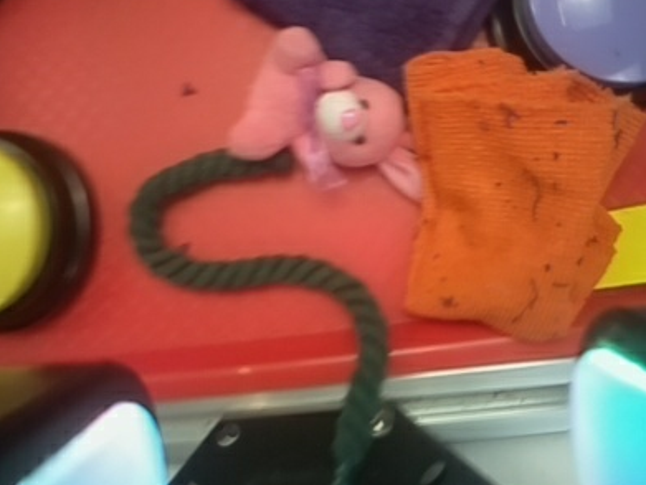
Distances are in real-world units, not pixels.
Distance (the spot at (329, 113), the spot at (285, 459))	137 mm.
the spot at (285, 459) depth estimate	221 mm.
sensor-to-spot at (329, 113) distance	202 mm.
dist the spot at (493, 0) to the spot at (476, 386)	158 mm.
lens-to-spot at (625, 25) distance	189 mm.
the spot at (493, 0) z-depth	209 mm.
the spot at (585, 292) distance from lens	199 mm.
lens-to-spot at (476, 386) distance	223 mm.
